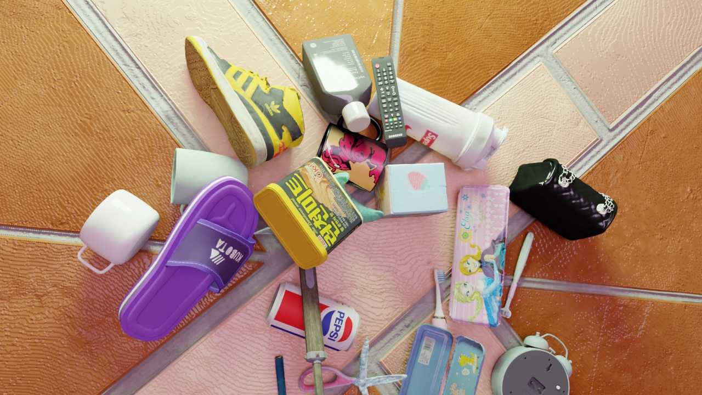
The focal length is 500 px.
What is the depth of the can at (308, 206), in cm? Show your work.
Opposite edges: (269, 183), (324, 261)
Actual size across the view ≈ 13.8 cm
Size in the image = √((324 - 269)² + (261 - 183)²) = 95 px
Distance from the camera = focal length × actual size / size in the image = 500 × 13.8 / 95 = 72.6 cm
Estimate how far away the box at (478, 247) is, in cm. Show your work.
Opposite edges: (485, 185), (474, 323)
Actual size across the view ≈ 23.5 cm
Size in the image = √((485 - 474)² + (323 - 185)²) = 138 px
Distance from the camera = focal length × actual size / size in the image = 500 × 23.5 / 138 = 85.1 cm
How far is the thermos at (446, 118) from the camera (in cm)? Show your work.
Opposite edges: (398, 87), (507, 132)
Actual size across the view ≈ 19.6 cm
Size in the image = √((507 - 398)² + (132 - 87)²) = 118 px
Distance from the camera = focal length × actual size / size in the image = 500 × 19.6 / 118 = 83.1 cm
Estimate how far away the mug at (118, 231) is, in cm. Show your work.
Opposite edges: (140, 199), (87, 267)
Actual size across the view ≈ 12.2 cm
Size in the image = √((140 - 87)² + (267 - 199)²) = 86 px
Distance from the camera = focal length × actual size / size in the image = 500 × 12.2 / 86 = 70.9 cm
